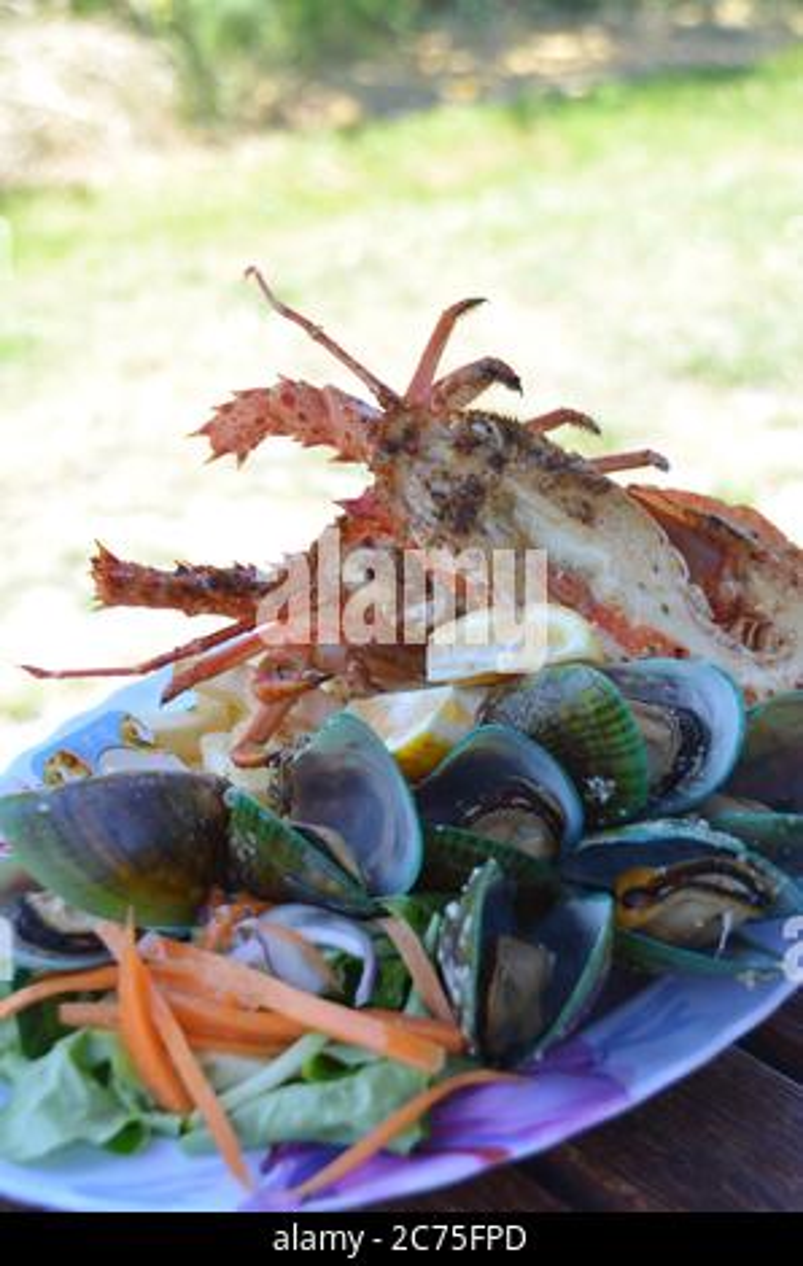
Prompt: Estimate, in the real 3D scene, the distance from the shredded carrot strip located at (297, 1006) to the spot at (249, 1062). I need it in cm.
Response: 2.6

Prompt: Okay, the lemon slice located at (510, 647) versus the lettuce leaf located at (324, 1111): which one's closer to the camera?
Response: lettuce leaf

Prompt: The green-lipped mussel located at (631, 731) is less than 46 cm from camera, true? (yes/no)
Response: No.

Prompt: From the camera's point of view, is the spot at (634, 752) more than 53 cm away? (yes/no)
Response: Yes.

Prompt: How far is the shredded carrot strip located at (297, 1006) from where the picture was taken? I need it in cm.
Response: 88.1

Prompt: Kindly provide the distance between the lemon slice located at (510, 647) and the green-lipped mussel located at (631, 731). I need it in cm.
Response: 8.0

